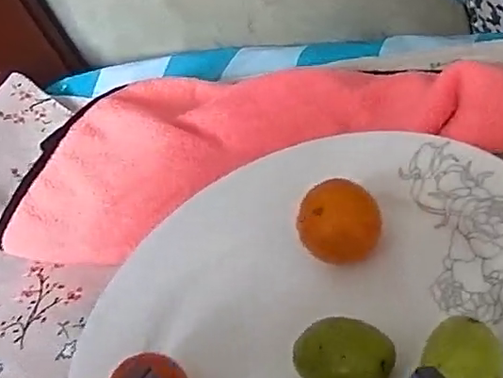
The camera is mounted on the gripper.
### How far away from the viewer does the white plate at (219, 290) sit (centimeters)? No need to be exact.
Roughly 30 centimeters from the viewpoint.

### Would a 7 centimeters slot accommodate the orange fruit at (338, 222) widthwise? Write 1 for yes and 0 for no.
1

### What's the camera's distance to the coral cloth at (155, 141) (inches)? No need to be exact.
The depth is 14 inches.

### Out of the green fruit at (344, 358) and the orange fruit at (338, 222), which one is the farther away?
the orange fruit

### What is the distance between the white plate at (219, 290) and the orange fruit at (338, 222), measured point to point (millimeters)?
That's roughly 62 millimeters.

